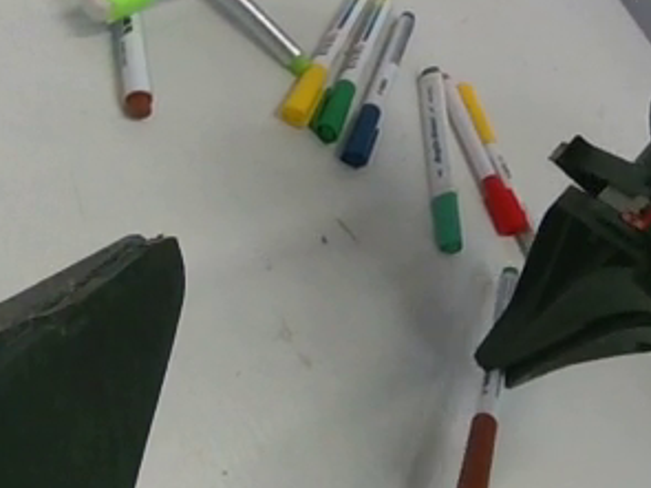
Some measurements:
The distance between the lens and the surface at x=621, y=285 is 11.7 inches.
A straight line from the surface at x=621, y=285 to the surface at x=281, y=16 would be 9.2 inches long.
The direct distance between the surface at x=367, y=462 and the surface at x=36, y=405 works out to 9.6 inches.
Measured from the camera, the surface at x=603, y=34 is 27.1 inches away.
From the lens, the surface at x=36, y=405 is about 4.1 inches away.
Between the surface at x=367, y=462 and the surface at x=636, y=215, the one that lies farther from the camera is the surface at x=367, y=462.
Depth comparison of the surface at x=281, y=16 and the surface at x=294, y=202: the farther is the surface at x=281, y=16.
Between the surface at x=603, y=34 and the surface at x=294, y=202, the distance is 16.7 inches.
